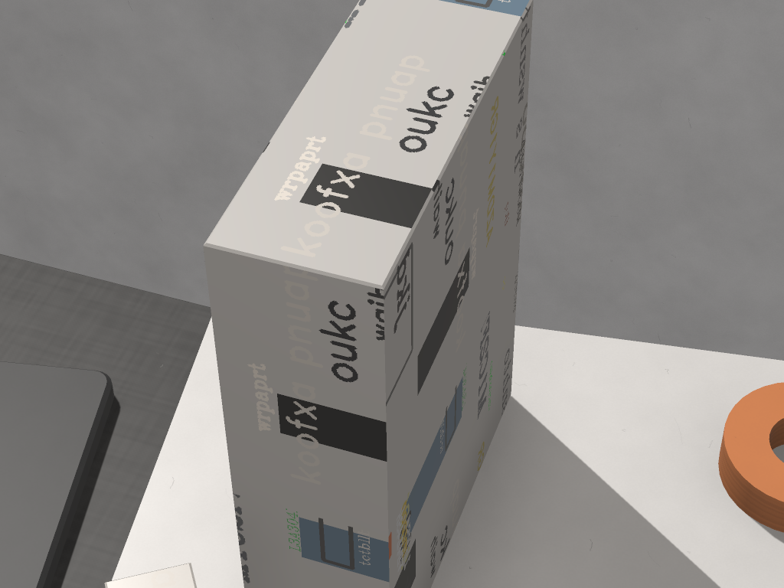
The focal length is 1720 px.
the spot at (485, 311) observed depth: 669 mm
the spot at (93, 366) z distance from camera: 788 mm
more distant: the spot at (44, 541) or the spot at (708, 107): The spot at (708, 107)
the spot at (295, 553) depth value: 626 mm
